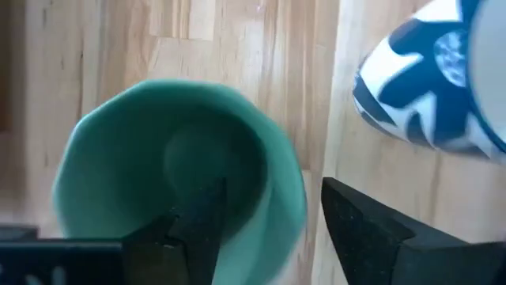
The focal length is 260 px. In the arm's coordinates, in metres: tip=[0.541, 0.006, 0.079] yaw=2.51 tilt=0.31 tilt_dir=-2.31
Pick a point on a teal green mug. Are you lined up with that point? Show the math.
Teal green mug: pixel (178, 134)
Where the gripper would land: (265, 165)
Offset right in the image: about -0.059 m
Offset up in the image: about 0.023 m
Image right, in the arm's axes = (cos(yaw), sin(yaw)) = (cos(2.51), sin(2.51)) = (-0.807, 0.590)
Image up, in the arm's axes = (-sin(yaw), cos(yaw)) = (-0.590, -0.807)
Move = offset right * image right + offset up * image up = -0.059 * (-0.807, 0.590) + 0.023 * (-0.590, -0.807) = (0.034, -0.053) m
Target = tip + move = (0.541, 0.006) + (0.034, -0.053) = (0.575, -0.047) m
Length of the move = sqrt(0.034^2 + (-0.053)^2) = 0.063 m
Lined up (within 0.02 m)? 0.063 >= 0.02, so no
